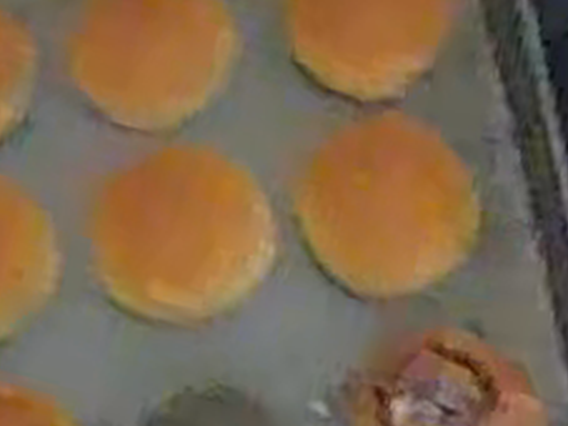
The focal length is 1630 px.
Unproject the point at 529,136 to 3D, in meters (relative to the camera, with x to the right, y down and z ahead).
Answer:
(0.142, -0.044, 0.956)

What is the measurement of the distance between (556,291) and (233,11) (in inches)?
10.14

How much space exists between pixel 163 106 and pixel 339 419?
0.707 feet

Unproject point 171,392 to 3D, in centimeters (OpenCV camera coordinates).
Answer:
(-6.4, 10.1, 91.9)

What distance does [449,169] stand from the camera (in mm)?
961

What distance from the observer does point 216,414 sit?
3.002ft

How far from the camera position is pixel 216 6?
992mm

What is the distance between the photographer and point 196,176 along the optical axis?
960mm

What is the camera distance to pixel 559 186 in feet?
3.076

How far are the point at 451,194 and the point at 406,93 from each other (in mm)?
68

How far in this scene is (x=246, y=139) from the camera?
0.970 metres

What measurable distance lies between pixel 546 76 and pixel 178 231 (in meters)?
0.233

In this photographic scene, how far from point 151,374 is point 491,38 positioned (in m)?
0.283

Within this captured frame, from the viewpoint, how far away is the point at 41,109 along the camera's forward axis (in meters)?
0.958

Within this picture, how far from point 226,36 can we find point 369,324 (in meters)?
0.198

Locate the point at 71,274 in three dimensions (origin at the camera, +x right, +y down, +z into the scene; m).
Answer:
(-0.122, 0.035, 0.932)

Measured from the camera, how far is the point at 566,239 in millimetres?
923

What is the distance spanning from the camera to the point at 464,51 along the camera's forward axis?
977 mm
